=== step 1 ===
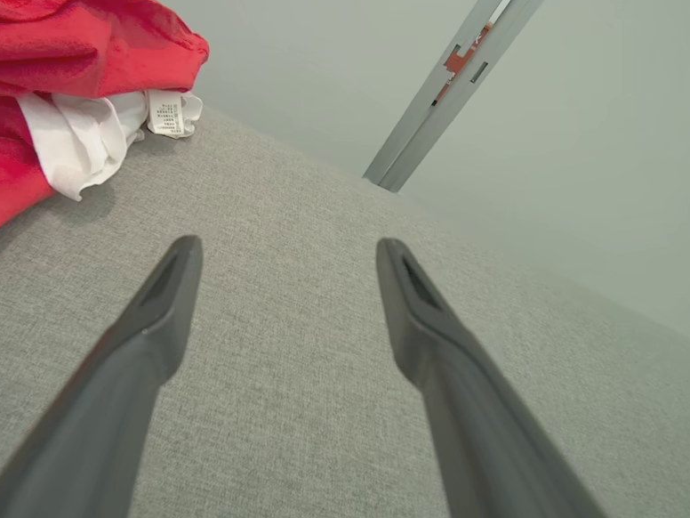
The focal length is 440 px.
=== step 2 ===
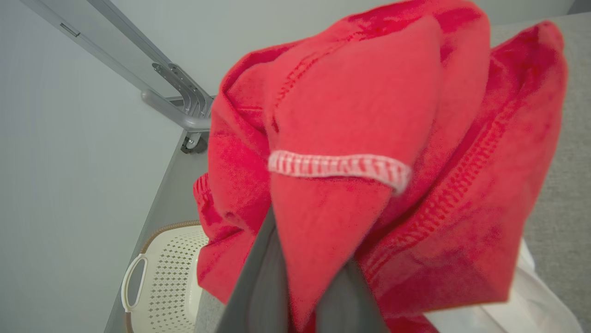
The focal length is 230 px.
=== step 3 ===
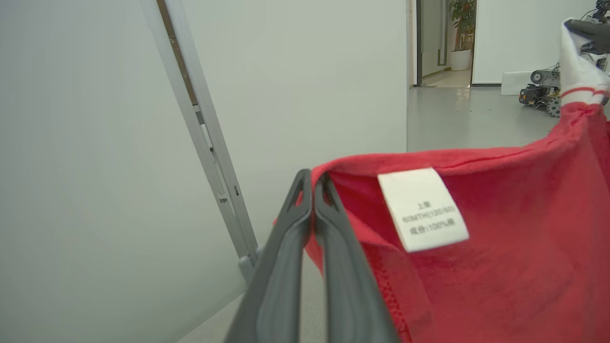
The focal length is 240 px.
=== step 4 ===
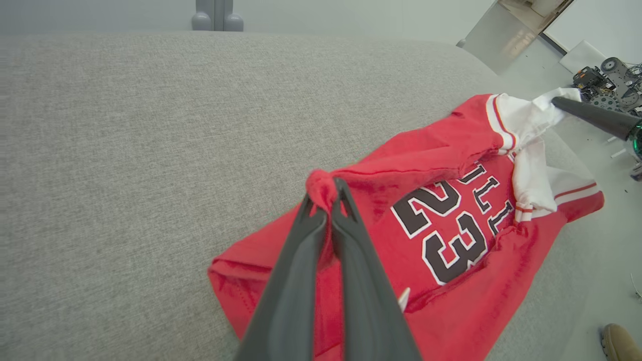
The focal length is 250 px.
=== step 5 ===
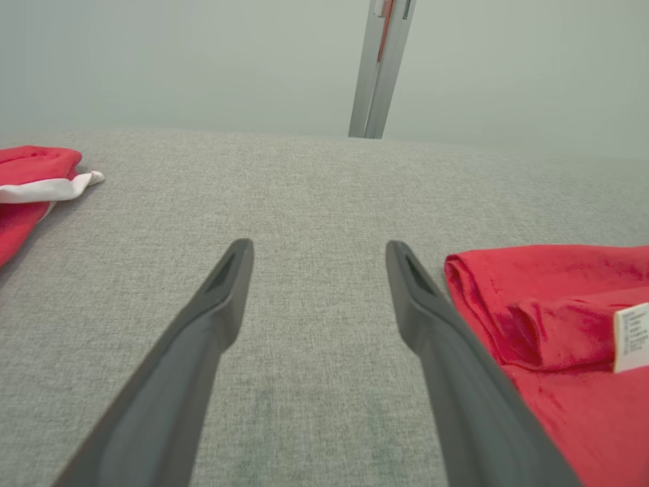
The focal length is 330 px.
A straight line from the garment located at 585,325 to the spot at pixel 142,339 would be 225 mm long.
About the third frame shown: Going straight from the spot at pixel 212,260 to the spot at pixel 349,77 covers 847 mm.
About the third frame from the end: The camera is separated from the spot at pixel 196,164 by 656 mm.
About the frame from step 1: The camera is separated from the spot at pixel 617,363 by 443 mm.
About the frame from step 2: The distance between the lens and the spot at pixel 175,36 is 594 mm.
